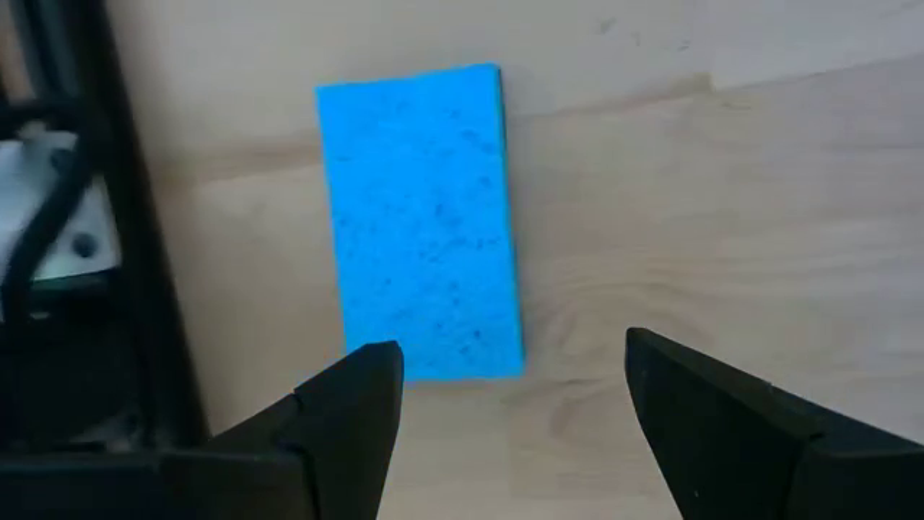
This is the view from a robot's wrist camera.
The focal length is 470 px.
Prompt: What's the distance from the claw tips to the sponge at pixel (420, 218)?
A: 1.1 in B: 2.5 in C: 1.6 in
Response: B

